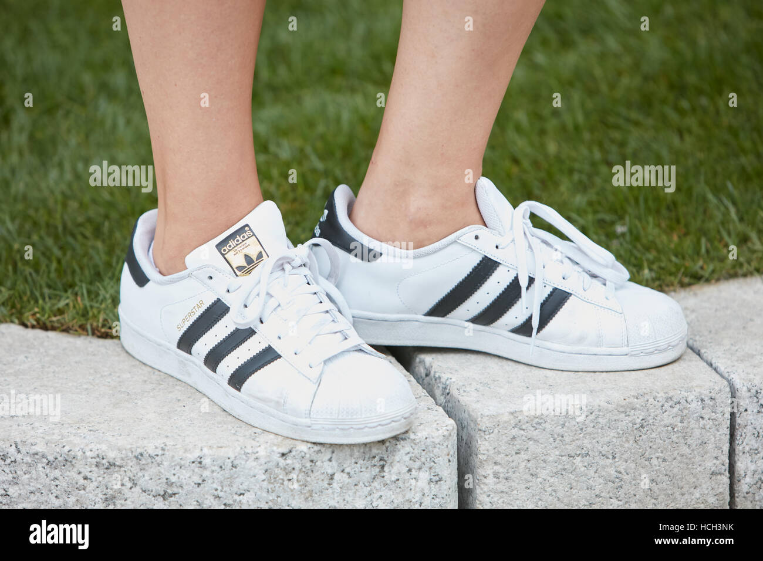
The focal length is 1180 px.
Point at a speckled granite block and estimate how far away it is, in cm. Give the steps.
Position in the image: (580, 433)
Endpoints: (397, 357), (727, 451)
Size in the image = sqrt((727 - 397)^2 + (451 - 357)^2) = 343 px
True size: about 22.9 cm
Depth = focal length * true size / size in the image = 1180 * 22.9 / 343 = 78.8 cm
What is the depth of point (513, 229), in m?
0.808
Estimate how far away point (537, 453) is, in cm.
77.8
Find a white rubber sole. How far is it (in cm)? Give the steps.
Position in the image: (510, 344)
Endpoints: (354, 326), (677, 358)
Size in the image = sqrt((677 - 354)^2 + (358 - 326)^2) = 325 px
True size: about 22.8 cm
Depth = focal length * true size / size in the image = 1180 * 22.8 / 325 = 82.8 cm
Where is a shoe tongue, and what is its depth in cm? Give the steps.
Position in the image: (244, 243)
Endpoints: (188, 268), (282, 222)
Size in the image = sqrt((282 - 188)^2 + (268 - 222)^2) = 105 px
True size: about 6.9 cm
Depth = focal length * true size / size in the image = 1180 * 6.9 / 105 = 77.5 cm
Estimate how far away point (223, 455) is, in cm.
73.7
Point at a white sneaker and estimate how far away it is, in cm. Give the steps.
Position in the image: (504, 290)
Endpoints: (315, 253), (684, 327)
Size in the image = sqrt((684 - 315)^2 + (327 - 253)^2) = 376 px
True size: about 26.0 cm
Depth = focal length * true size / size in the image = 1180 * 26.0 / 376 = 81.6 cm
